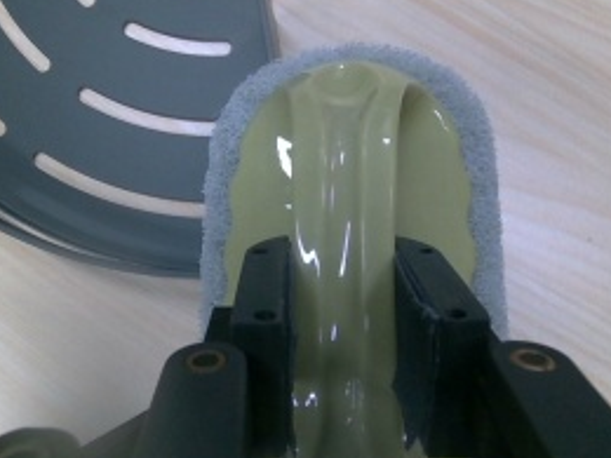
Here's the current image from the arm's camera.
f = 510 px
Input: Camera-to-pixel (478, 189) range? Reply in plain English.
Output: Pixel (478, 189) lies at roughly 13.4 centimeters from the camera.
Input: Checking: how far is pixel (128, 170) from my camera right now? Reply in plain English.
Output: The estimated depth of pixel (128, 170) from the camera is 25.5 centimeters.
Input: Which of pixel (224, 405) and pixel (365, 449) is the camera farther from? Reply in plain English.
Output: Of pixel (224, 405) and pixel (365, 449), the camera is farther from pixel (365, 449).
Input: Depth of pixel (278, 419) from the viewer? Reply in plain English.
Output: The range from the camera to pixel (278, 419) is 7.8 centimeters.
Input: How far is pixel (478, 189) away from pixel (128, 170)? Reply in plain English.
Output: Going straight from pixel (478, 189) to pixel (128, 170) covers 18.1 centimeters.
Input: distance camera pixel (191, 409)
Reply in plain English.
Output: Along the camera's viewing axis, pixel (191, 409) is 6.0 centimeters out.
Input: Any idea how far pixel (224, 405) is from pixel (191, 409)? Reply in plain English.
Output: The actual distance between pixel (224, 405) and pixel (191, 409) is close to 0.4 centimeters.
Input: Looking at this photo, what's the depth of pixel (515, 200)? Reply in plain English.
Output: Pixel (515, 200) has a depth from the camera of 24.1 centimeters.
